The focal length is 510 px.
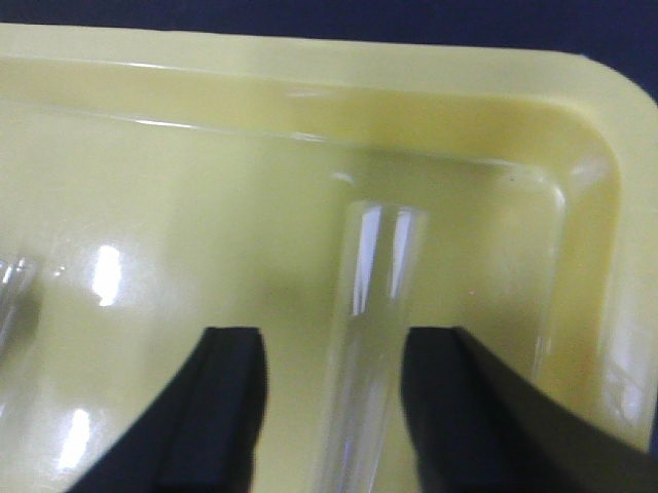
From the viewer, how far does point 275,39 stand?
15.9cm

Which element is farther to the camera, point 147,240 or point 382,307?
point 147,240

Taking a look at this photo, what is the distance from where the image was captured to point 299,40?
0.156 meters

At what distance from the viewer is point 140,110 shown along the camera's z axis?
205mm

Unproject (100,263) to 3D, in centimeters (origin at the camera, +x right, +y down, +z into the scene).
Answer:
(-9.2, 1.3, 20.6)

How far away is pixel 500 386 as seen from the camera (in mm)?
82

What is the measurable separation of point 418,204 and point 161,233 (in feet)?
0.332

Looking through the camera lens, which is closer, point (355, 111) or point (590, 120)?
point (590, 120)

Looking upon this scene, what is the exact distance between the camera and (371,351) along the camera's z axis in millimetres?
170

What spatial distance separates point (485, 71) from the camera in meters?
0.139

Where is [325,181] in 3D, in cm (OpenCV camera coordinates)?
(-0.1, -1.8, 18.3)

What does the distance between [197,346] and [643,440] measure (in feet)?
0.327

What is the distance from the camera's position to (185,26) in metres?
0.206

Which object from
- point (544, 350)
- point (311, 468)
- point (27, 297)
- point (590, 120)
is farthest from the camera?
point (27, 297)

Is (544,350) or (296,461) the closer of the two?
(544,350)

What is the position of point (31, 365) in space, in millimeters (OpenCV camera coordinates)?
(-122, 55, 209)

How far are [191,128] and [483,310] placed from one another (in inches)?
5.08

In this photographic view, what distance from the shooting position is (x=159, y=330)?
195 millimetres

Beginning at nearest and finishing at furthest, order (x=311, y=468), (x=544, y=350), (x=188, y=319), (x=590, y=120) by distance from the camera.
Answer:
(x=590, y=120)
(x=544, y=350)
(x=311, y=468)
(x=188, y=319)

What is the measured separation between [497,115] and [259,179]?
88 mm

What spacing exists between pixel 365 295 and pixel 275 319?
3.5 cm

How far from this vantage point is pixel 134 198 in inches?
8.13

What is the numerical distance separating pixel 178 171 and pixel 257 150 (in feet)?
0.113
